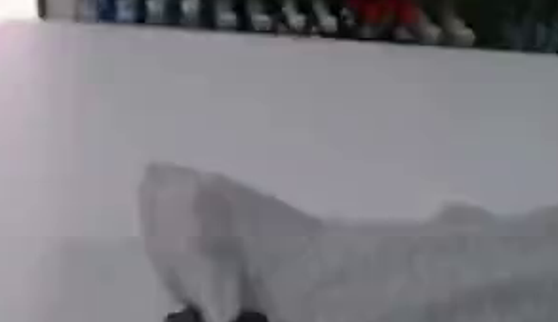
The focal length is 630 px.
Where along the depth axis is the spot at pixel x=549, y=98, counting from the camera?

528 mm

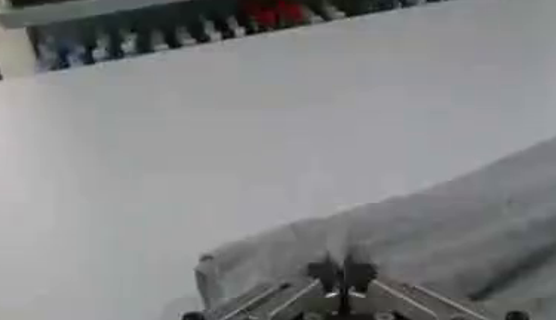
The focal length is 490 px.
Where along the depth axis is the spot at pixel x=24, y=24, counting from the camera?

1183 mm

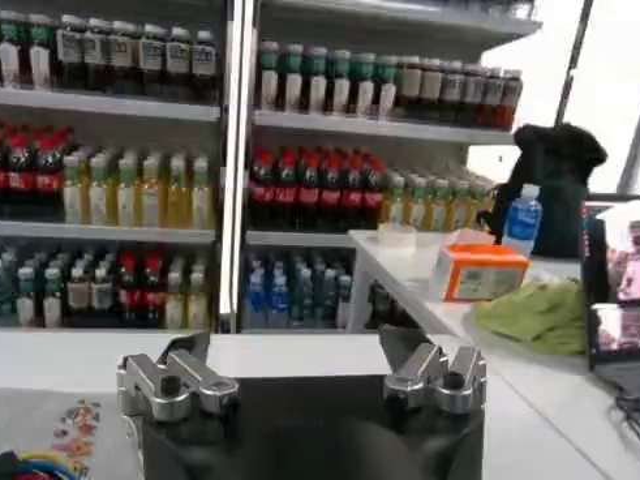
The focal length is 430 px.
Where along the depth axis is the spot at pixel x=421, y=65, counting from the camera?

1363 mm

